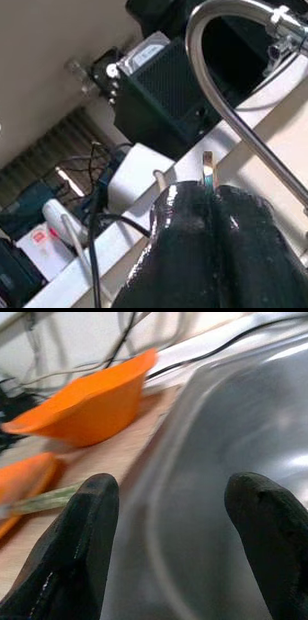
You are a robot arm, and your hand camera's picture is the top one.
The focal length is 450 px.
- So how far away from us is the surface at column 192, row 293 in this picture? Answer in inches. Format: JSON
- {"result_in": 2.4}
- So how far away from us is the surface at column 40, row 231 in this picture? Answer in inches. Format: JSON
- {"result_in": 22.5}
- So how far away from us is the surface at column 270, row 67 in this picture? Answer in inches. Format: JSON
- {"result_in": 25.4}
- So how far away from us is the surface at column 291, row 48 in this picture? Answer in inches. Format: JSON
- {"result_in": 14.4}
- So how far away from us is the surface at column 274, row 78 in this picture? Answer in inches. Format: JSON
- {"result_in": 23.1}
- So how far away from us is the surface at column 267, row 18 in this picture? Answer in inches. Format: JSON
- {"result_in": 14.5}
